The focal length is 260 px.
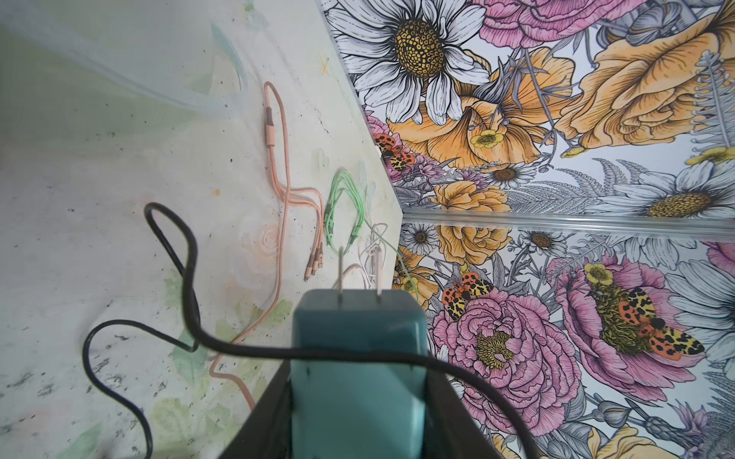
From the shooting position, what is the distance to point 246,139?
0.902 ft

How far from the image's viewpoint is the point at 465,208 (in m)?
0.874

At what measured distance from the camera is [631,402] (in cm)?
59.1

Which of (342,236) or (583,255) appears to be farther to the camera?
(583,255)

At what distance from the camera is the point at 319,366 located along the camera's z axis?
0.075m

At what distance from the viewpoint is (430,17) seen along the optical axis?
402 mm

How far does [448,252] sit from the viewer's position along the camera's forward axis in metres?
0.881

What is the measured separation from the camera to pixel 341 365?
0.247 feet

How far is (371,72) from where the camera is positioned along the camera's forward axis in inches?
19.96

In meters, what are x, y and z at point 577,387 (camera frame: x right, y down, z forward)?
(0.538, 0.382, 0.632)

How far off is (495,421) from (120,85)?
0.911 meters

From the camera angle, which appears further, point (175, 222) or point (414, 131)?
point (414, 131)

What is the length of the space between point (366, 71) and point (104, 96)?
1.422 feet

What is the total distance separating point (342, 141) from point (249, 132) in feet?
0.712

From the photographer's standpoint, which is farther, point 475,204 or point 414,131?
point 475,204

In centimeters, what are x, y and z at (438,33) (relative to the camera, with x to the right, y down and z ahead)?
(13.0, -28.5, 41.8)

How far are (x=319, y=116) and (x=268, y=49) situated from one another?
115mm
